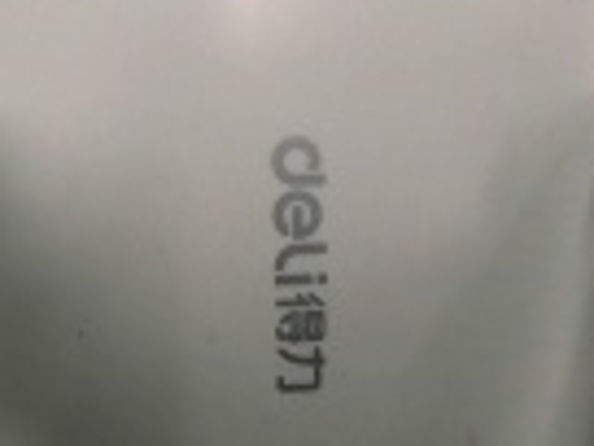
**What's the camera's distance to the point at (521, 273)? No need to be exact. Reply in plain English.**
The point at (521, 273) sits about 10 cm away.

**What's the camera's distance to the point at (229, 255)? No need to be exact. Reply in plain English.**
The point at (229, 255) sits about 10 cm away.

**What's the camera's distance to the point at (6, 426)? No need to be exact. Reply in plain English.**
The point at (6, 426) sits about 10 cm away.

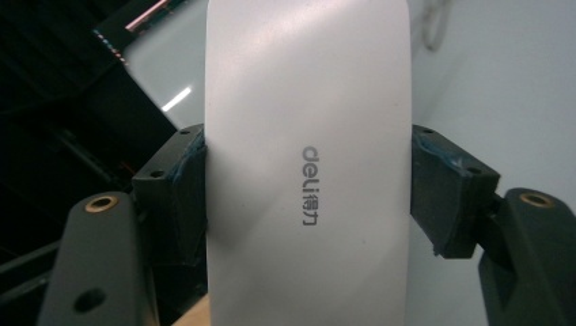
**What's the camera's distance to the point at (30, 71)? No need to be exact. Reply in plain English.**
The point at (30, 71) sits about 125 cm away.

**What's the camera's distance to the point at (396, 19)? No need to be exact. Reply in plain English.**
The point at (396, 19) sits about 10 cm away.

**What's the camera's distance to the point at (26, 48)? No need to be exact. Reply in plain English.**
The point at (26, 48) sits about 122 cm away.

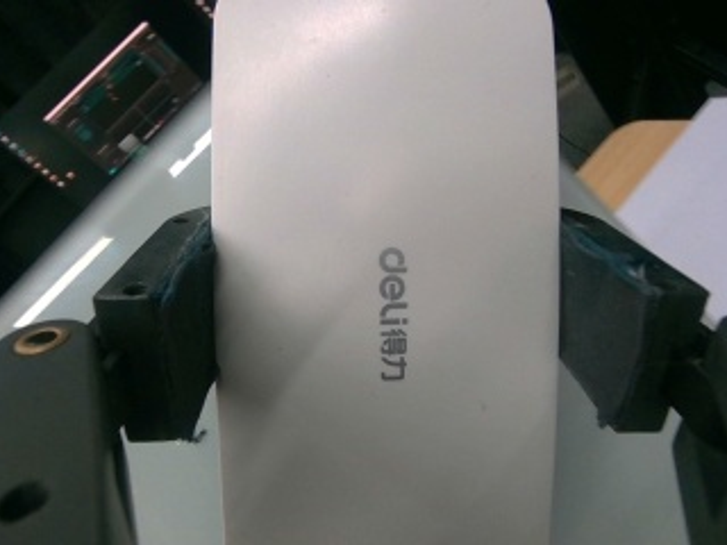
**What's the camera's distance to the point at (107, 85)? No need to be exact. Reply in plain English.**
The point at (107, 85) sits about 111 cm away.

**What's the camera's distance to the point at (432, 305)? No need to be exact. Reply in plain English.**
The point at (432, 305) sits about 10 cm away.

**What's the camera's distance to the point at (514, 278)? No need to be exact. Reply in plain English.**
The point at (514, 278) sits about 10 cm away.

